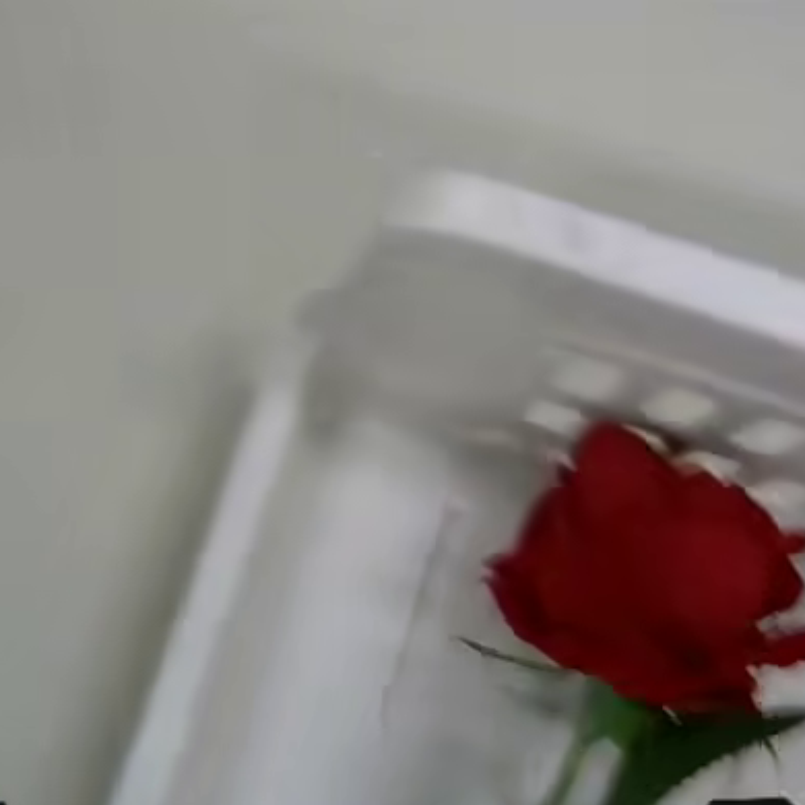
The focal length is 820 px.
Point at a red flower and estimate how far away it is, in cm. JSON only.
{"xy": [636, 570], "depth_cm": 20.6}
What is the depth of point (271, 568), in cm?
27.3
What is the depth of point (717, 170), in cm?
29.7
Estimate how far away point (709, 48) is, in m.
0.305
